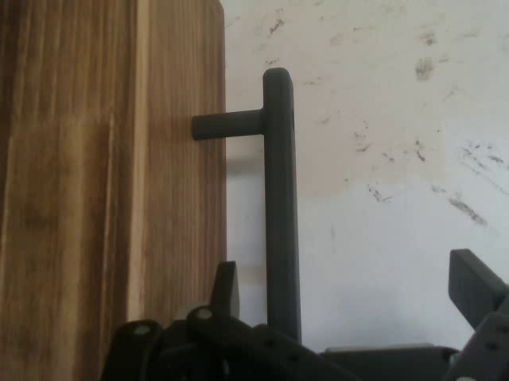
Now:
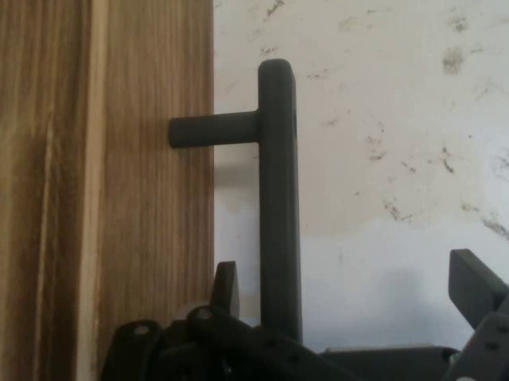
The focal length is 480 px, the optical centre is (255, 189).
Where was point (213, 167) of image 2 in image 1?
[225, 156]
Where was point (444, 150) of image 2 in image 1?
[417, 143]
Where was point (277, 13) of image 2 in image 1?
[279, 31]
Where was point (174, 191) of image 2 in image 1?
[196, 175]
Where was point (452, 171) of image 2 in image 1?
[424, 160]
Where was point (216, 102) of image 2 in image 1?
[227, 104]
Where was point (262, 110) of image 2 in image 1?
[266, 109]
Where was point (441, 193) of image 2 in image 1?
[415, 178]
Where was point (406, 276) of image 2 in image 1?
[387, 247]
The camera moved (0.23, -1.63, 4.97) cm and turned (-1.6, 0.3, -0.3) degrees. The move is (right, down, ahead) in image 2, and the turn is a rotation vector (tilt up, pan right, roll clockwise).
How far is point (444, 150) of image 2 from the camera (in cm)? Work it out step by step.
Match in image 1: (417, 143)
Lens distortion: small
With the camera's turn undone = (417, 143) rotated by (1.6, -0.3, 0.3) degrees = (415, 130)
Disparity in x = 415 - 444 = -29 px
Pixels from centre = 415 - 255 = 160 px
Depth = (focal length · move right - pixels from centre · move ahead) / disparity = (480 · 0.23 - 160 · 4.97) / (-29) = (110.4 - 795.2) / (-29) = -684.8 / (-29) = 23.6 cm
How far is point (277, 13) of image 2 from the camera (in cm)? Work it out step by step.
Match in image 1: (279, 31)
Lens distortion: small
With the camera's turn undone = (279, 31) rotated by (1.6, -0.3, 0.3) degrees = (278, 16)
Disparity in y = 16 - 13 = 3 px, too small to triangulate
Estimated depth ≈ 28.1 cm
